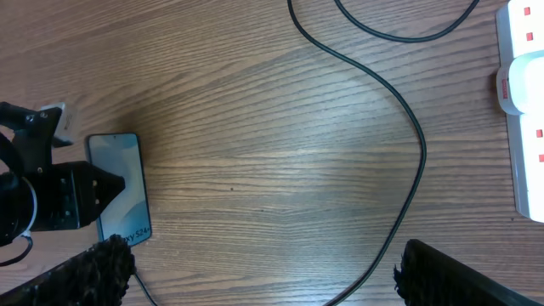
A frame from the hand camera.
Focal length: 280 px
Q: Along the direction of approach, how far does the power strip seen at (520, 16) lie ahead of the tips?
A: 19.9 cm
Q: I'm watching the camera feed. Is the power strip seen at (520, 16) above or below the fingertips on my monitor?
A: above
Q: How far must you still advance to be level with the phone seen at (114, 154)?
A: 25.3 cm
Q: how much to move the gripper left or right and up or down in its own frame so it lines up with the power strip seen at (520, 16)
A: right: 22.0 cm / up: 7.9 cm
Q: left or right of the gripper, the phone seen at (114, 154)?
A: left
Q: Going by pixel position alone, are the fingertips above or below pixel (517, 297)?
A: above
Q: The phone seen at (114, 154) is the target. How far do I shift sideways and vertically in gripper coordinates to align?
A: left: 20.6 cm / down: 8.2 cm
